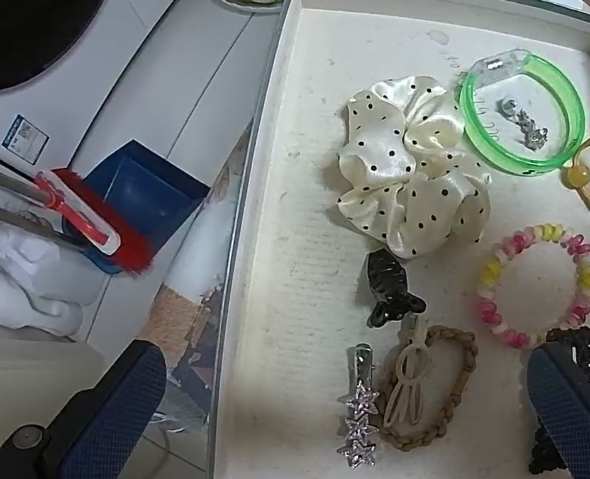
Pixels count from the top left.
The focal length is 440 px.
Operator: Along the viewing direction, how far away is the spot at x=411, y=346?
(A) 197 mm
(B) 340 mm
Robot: (A)
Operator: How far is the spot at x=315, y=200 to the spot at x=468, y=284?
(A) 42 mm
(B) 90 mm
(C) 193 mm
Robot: (B)
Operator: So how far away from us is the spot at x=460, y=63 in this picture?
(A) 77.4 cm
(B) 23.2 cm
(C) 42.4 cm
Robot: (B)
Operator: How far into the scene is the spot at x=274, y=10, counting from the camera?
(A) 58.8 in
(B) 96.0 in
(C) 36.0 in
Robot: (C)
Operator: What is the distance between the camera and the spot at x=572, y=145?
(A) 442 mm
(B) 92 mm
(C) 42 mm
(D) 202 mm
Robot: (D)
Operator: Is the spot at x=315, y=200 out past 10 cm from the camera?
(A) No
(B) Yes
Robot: (B)
